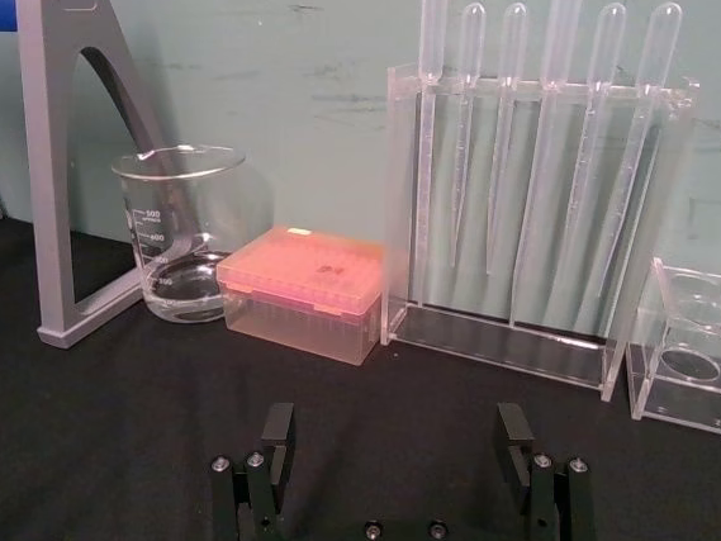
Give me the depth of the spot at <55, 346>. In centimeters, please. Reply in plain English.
The estimated depth of the spot at <55, 346> from the camera is 35.7 centimeters.
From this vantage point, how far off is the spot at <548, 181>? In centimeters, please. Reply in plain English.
From the viewpoint of this photo, the spot at <548, 181> is 32.7 centimeters away.
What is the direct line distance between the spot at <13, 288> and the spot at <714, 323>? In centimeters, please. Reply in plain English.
The spot at <13, 288> and the spot at <714, 323> sit about 52.0 centimeters from each other.
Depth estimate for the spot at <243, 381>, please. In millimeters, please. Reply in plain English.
The depth of the spot at <243, 381> is 324 millimeters.
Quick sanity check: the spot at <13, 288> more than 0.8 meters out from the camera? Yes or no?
no
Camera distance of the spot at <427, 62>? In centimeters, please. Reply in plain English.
Along the camera's viewing axis, the spot at <427, 62> is 31.3 centimeters out.
